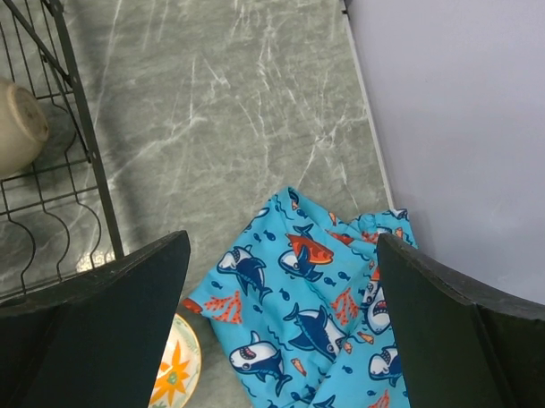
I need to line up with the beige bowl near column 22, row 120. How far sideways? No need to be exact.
26 centimetres left
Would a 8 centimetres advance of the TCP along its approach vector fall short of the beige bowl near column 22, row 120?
yes
